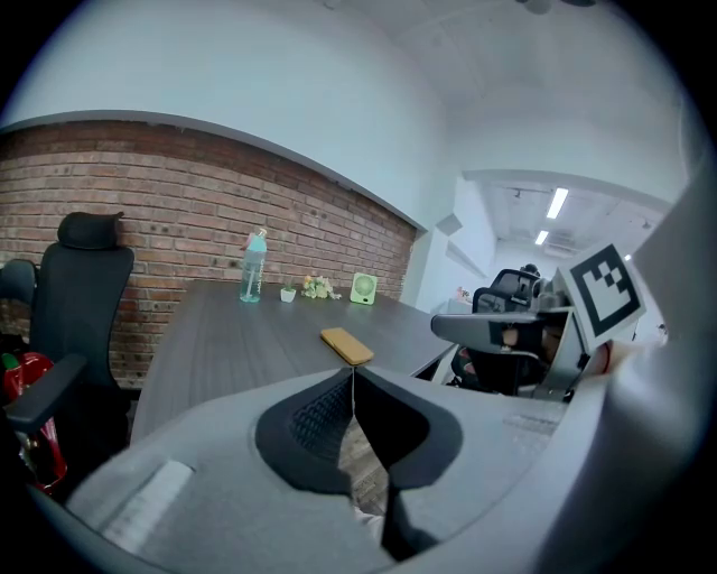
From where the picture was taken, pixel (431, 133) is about 128 centimetres away.
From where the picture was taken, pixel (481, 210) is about 290 centimetres away.
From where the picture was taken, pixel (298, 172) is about 81 centimetres away.
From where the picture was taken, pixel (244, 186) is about 67 centimetres away.
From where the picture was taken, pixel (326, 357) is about 38 centimetres away.
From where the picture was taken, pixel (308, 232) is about 96 centimetres away.
